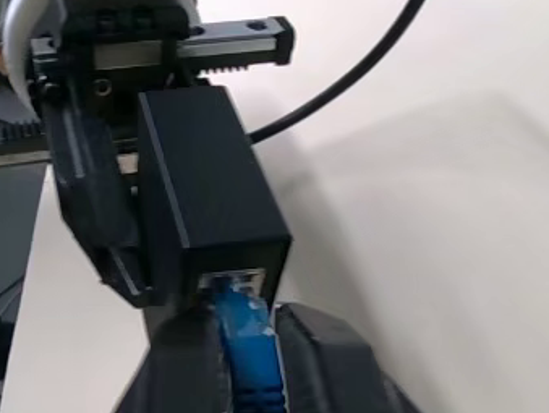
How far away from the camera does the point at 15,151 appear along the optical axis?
18.6cm

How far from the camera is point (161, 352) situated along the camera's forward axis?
0.079 m

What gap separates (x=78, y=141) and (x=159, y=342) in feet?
0.258

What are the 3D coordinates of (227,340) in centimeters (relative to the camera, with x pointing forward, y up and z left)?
(9.1, -1.9, 0.7)

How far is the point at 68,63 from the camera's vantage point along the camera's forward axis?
0.159 meters

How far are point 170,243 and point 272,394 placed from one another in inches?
1.57

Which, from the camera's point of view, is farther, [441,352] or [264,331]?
[441,352]

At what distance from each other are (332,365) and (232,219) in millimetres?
45

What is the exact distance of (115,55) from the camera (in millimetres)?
165

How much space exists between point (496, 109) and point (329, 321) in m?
0.240

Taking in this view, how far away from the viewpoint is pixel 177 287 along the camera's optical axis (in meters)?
0.113

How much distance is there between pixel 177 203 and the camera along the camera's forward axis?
0.116m

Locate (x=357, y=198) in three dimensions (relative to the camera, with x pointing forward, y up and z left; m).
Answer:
(0.290, 0.003, -0.035)

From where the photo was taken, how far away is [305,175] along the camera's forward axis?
31.0 cm

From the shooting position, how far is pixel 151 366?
0.077 metres

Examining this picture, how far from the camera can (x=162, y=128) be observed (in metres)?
0.129

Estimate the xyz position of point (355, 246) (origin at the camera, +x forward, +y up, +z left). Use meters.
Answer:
(0.270, -0.017, -0.033)

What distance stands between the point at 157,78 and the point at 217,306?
3.64 inches

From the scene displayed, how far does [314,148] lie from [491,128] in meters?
0.078
